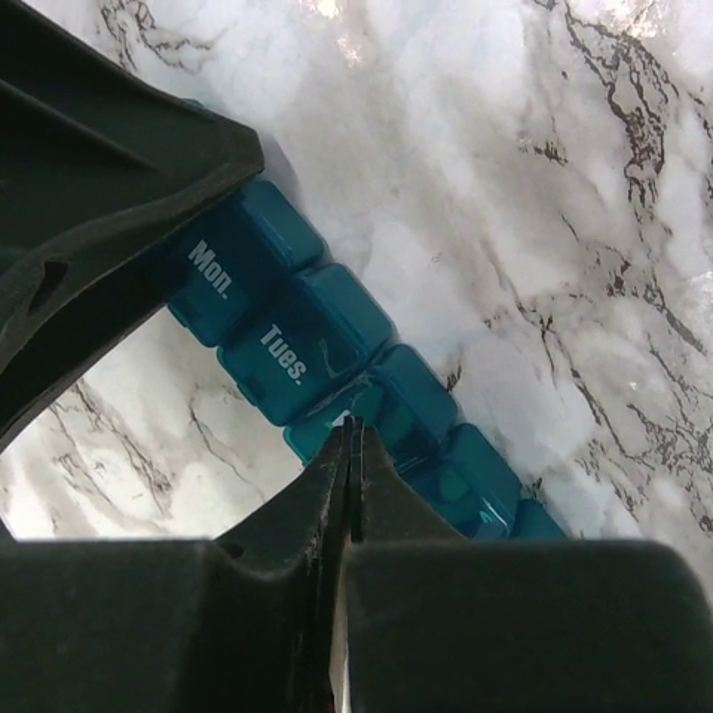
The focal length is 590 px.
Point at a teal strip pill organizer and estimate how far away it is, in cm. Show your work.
Pixel: (297, 333)
Edge pixels: (294, 450), (412, 349)
Size in pixels = √((412 − 294)² + (450 − 349)²) = 155 px
Real size ≈ 4.2 cm
Depth = focal length × real size ÷ size in pixels = 590 × 4.2 ÷ 155 = 16.0 cm
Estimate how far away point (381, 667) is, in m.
0.029
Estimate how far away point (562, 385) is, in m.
0.152
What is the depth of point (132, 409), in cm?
21.4
